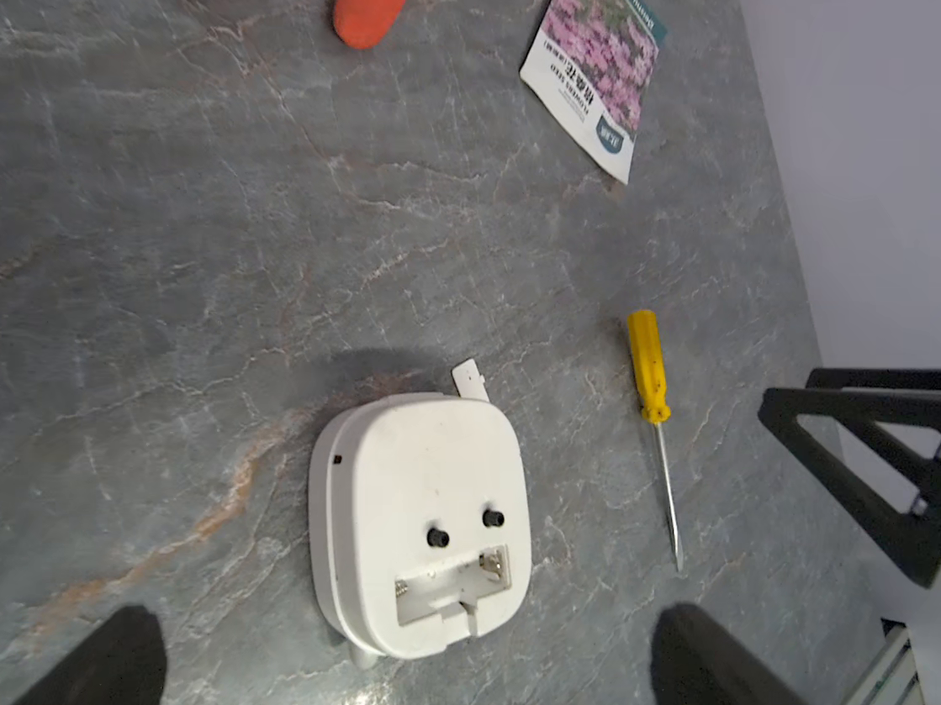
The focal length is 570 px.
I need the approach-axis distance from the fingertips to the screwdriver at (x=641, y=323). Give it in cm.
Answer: 26.2cm
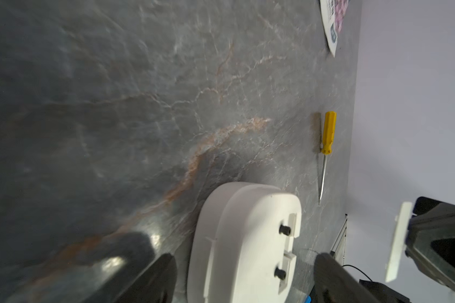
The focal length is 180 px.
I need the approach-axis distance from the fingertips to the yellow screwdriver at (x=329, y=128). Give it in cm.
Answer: 23.0cm
